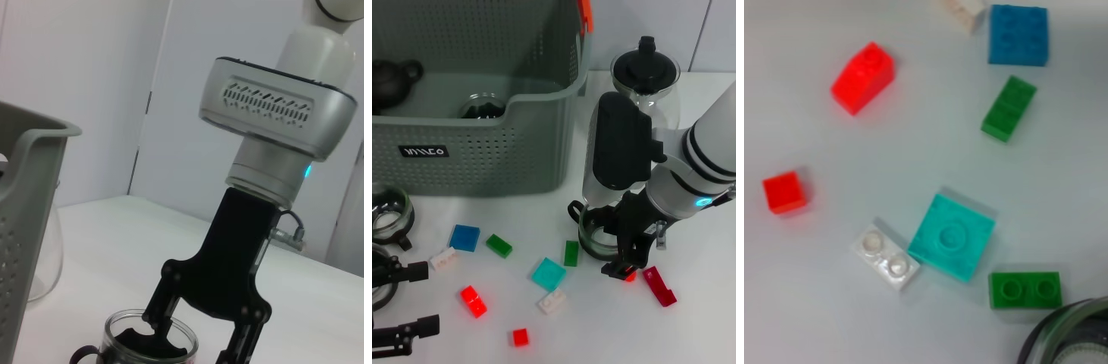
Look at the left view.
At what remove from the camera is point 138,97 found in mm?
944

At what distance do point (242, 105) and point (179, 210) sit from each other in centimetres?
64.9

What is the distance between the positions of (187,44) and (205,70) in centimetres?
5.9

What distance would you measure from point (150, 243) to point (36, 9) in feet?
1.145

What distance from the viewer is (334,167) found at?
892 millimetres

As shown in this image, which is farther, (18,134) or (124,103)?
(124,103)

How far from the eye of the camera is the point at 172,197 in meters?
0.986

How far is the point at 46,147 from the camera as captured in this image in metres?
0.309

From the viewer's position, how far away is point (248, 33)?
911 millimetres

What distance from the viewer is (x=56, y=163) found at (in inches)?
12.94

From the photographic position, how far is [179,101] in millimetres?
963

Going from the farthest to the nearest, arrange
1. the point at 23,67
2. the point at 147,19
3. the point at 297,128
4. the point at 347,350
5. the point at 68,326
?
the point at 147,19, the point at 23,67, the point at 347,350, the point at 68,326, the point at 297,128

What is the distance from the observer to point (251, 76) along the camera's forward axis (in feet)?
1.124

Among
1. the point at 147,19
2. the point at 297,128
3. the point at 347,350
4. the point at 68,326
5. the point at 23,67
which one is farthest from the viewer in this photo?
the point at 147,19

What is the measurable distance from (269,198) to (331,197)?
1.928 ft

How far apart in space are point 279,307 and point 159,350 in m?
0.274

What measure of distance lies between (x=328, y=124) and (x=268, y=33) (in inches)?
24.39

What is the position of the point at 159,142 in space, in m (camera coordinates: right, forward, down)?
(-0.043, 0.983, -0.075)

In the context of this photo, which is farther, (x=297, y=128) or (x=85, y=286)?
(x=85, y=286)

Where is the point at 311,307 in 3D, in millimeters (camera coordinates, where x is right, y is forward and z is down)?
(169, 669, 163)

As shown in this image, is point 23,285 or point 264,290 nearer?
point 23,285

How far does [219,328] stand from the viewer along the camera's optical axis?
0.547m

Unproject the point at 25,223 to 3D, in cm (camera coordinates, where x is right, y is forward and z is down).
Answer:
(-9.5, 31.6, 2.5)
